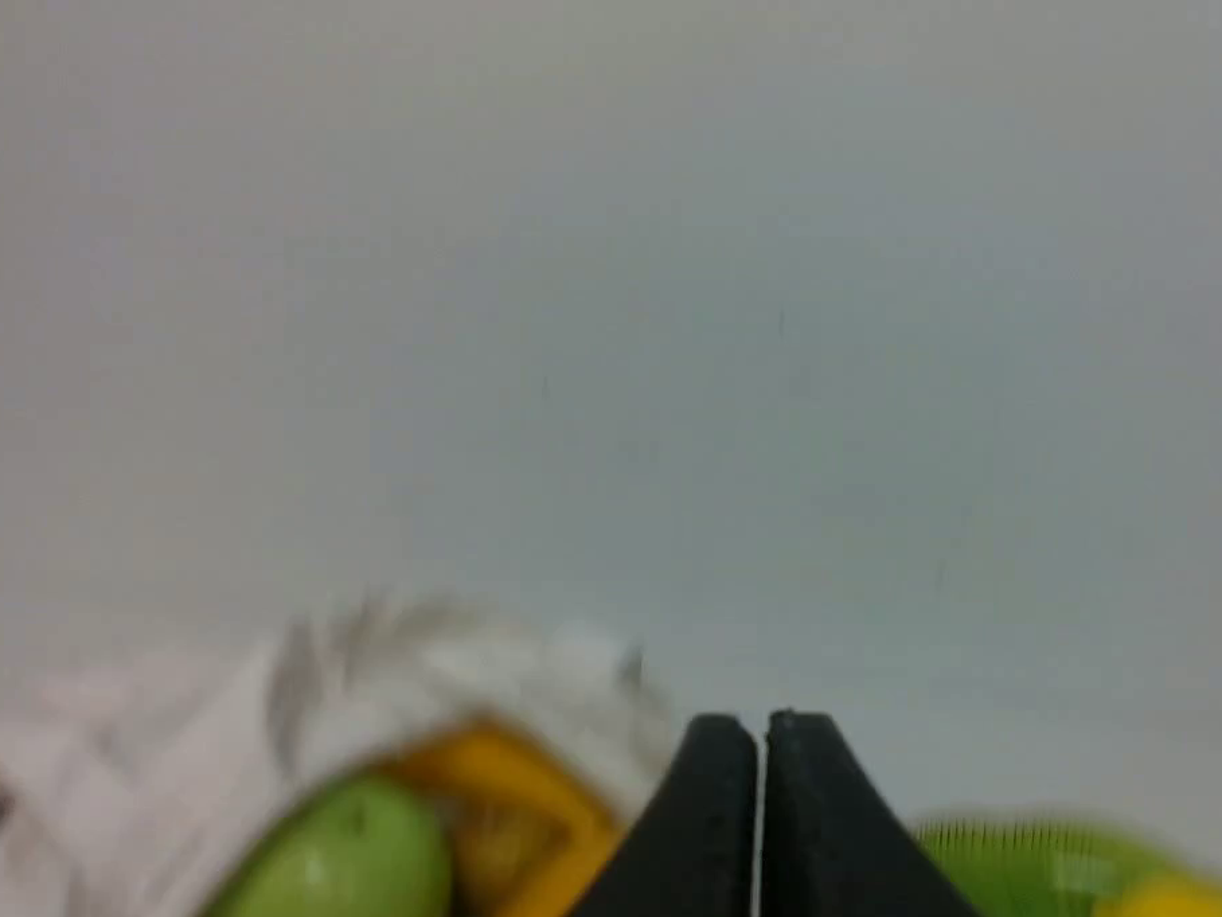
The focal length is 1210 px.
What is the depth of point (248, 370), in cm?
55.9
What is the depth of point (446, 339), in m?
0.557
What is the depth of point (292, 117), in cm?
49.9
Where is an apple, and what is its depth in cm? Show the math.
Location: (332, 902)
Edges: (239, 871), (449, 871)
Size in pixels = 449 - 239 = 210 px
Real size ≈ 6.2 cm
Depth = focal length × real size / size in pixels = 1210 × 6.2 / 210 = 35.7 cm
